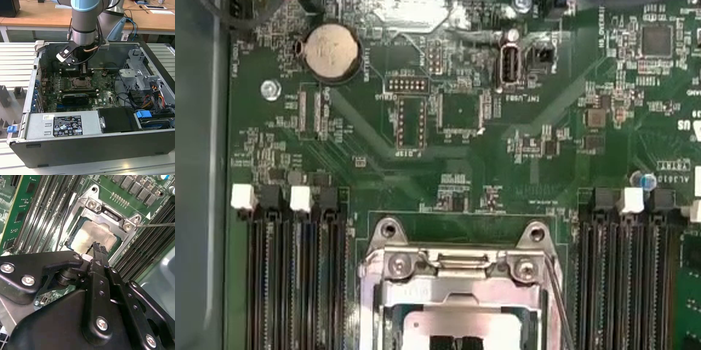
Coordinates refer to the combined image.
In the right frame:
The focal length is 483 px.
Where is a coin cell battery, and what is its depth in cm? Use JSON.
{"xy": [332, 52], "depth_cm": 17.6}
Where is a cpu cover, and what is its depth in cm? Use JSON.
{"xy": [370, 317], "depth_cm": 18.0}
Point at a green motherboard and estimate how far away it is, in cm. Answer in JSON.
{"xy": [444, 117], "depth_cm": 18.2}
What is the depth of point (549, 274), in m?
0.179
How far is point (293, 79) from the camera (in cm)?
18.3
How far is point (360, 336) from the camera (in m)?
0.180
